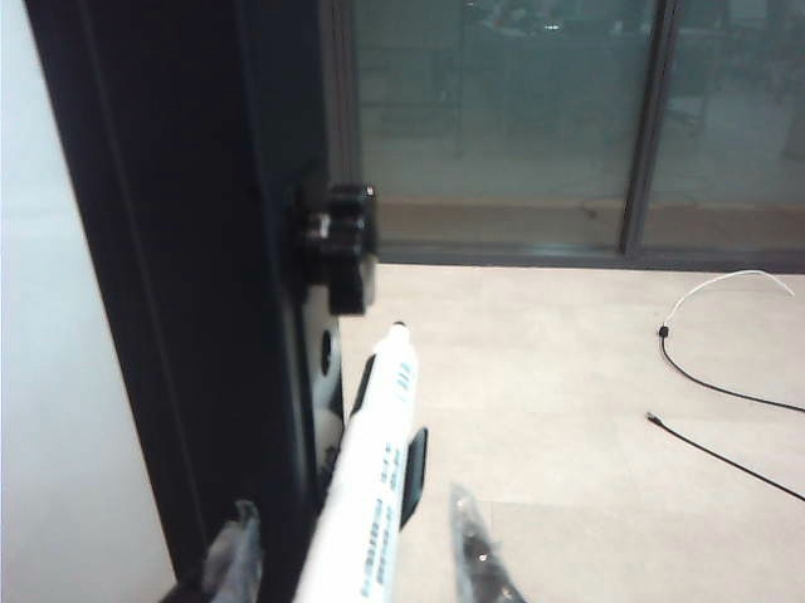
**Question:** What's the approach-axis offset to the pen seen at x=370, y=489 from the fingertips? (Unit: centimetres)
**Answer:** 0.9 centimetres

